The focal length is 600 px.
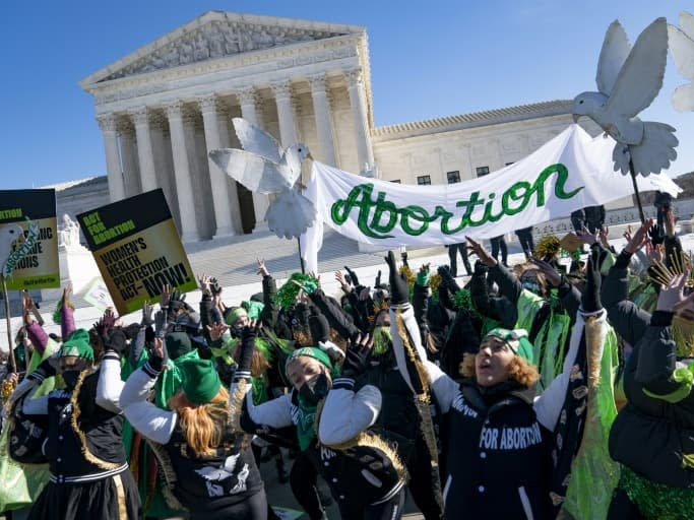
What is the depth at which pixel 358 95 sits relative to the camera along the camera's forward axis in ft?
116

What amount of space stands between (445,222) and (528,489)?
224 inches

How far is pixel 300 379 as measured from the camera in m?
3.20

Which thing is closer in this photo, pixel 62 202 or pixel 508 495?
pixel 508 495

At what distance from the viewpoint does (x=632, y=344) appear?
321 centimetres

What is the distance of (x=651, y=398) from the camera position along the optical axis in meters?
2.44

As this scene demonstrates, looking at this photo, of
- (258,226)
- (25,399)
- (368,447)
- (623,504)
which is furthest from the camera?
(258,226)

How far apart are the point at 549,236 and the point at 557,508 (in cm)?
541

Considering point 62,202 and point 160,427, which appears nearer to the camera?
point 160,427

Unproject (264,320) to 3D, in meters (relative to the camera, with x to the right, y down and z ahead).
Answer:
(-0.82, 0.60, 6.00)

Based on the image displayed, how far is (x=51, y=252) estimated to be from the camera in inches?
276

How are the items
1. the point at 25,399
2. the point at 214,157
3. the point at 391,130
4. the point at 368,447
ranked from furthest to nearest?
the point at 391,130 → the point at 214,157 → the point at 25,399 → the point at 368,447

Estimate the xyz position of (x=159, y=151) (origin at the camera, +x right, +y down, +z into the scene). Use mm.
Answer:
(-12457, -7172, 39916)

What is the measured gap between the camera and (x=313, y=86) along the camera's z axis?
3579 centimetres

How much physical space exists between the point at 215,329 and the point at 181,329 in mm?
1952

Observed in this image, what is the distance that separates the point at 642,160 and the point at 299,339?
3.12 metres

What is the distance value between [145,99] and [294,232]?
110 ft

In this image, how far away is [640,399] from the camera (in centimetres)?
248

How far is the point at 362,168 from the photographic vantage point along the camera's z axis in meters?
34.4

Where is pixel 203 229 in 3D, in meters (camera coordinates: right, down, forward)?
(-9.33, -2.02, 39.26)

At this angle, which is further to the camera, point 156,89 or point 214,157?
point 156,89

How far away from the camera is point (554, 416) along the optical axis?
2.72 metres

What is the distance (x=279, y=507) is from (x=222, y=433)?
2.22m
